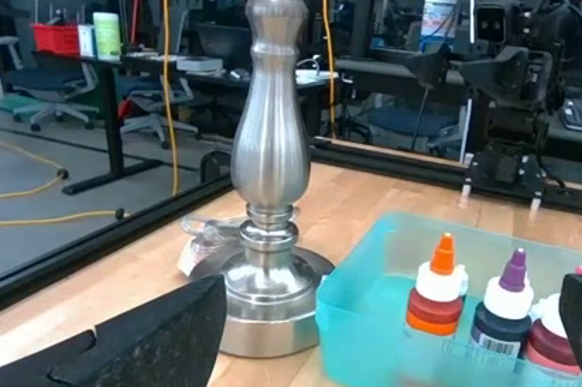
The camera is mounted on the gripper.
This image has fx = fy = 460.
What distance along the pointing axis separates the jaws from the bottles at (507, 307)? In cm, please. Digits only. 14.9
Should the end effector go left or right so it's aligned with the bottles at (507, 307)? right
